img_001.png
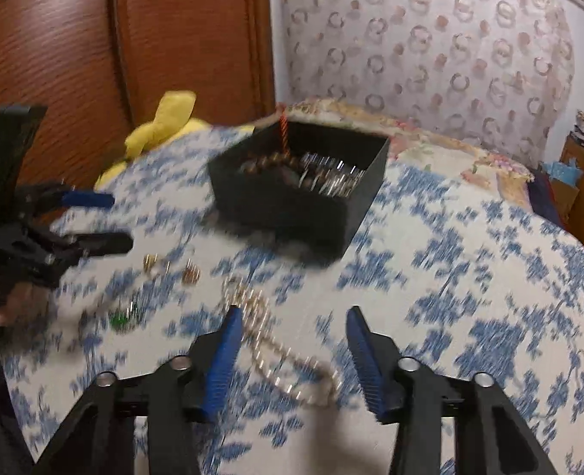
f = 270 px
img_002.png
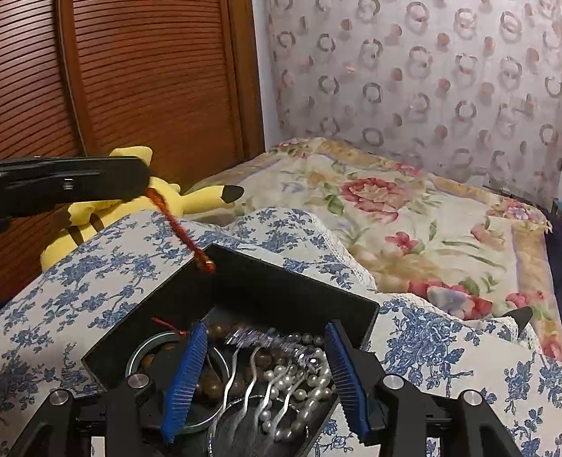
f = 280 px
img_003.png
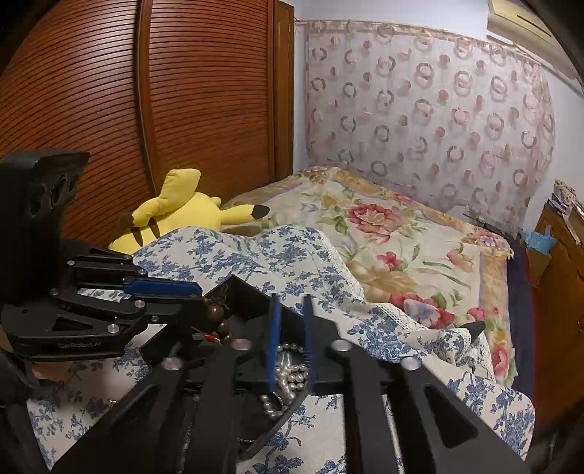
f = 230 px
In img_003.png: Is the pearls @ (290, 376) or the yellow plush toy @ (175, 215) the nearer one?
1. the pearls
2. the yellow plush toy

1

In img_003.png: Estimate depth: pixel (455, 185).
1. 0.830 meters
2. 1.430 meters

2

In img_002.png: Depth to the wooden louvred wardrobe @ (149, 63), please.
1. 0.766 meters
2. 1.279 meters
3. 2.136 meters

1

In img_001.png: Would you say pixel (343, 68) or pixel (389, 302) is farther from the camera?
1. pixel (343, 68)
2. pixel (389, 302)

1

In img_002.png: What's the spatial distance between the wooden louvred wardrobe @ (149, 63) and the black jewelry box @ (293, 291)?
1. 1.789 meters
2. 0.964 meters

2

